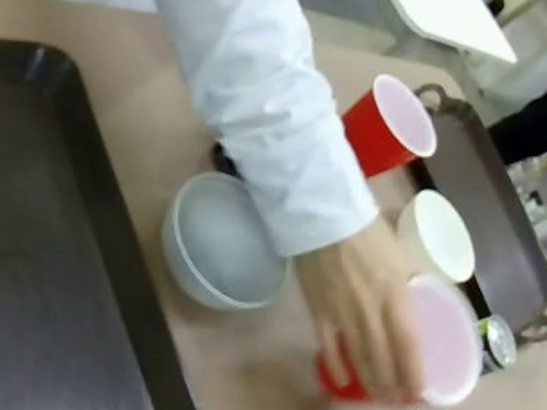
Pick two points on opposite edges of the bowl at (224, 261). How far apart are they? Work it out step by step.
Real size ≈ 11.0 cm
Edges: (183, 185), (252, 307)
Size in the image = √((252 − 183)² + (307 − 185)²) = 140 px
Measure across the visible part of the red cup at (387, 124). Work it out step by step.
Real size ≈ 8.4 cm
Edges: (371, 89), (405, 163)
Size in the image = √((405 − 371)² + (163 − 89)²) = 81 px
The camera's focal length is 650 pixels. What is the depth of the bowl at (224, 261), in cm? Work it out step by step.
Depth = focal length × real size ÷ size in the image = 650 × 11.0 ÷ 140 = 51.1 cm
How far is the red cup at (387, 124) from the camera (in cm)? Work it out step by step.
Depth = focal length × real size ÷ size in the image = 650 × 8.4 ÷ 81 = 67.4 cm
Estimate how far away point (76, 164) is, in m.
0.492
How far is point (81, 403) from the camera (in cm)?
40.7
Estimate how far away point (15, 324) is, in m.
0.403
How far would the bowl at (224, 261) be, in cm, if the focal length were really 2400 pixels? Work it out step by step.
Depth = focal length × real size ÷ size in the image = 2400 × 11.0 ÷ 140 = 188.6 cm
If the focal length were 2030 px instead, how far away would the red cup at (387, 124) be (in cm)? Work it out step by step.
Depth = focal length × real size ÷ size in the image = 2030 × 8.4 ÷ 81 = 210.5 cm
